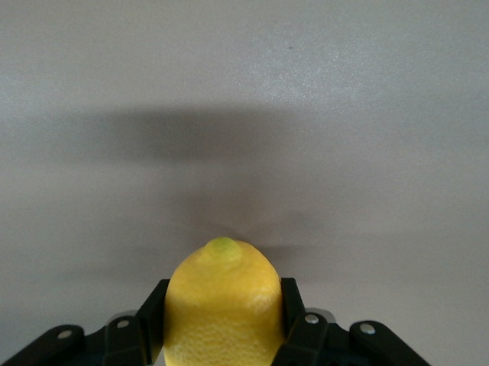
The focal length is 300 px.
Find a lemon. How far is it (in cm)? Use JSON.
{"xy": [223, 300], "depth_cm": 13.1}
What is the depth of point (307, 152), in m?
0.164
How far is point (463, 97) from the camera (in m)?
0.155
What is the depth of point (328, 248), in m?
0.179
